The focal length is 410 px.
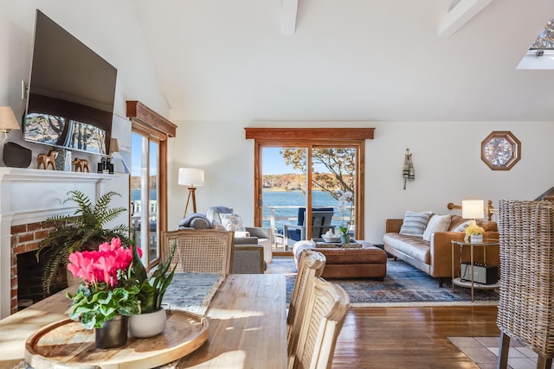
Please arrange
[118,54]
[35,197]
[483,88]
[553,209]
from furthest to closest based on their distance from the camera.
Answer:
[483,88], [118,54], [35,197], [553,209]

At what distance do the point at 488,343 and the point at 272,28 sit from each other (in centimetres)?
425

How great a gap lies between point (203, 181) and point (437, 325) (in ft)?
14.5

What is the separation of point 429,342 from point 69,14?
4.08 m

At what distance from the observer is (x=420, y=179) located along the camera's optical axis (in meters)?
7.23

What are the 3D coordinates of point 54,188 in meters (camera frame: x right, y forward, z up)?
(-1.68, 3.11, -0.03)

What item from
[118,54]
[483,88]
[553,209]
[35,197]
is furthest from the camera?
[483,88]

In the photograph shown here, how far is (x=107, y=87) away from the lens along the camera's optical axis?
394cm

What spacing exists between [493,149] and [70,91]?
6794 mm

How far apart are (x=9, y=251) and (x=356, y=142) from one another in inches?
227

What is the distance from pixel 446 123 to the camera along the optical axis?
7.24m

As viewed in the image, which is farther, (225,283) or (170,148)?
(170,148)

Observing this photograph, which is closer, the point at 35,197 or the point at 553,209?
the point at 553,209

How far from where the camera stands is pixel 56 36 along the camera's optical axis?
2.97 meters

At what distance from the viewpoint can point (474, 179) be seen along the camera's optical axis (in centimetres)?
725

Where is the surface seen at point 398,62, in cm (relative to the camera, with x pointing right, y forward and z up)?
(175, 591, 175)

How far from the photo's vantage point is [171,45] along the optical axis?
562 cm

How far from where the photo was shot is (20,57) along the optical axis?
111 inches

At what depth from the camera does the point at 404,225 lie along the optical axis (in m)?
6.80

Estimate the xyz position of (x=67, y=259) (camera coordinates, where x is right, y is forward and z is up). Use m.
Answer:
(-1.46, 2.86, -0.52)

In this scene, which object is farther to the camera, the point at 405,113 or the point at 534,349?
the point at 405,113

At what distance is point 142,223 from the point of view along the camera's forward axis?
19.1 ft

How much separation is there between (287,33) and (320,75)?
3.39 feet
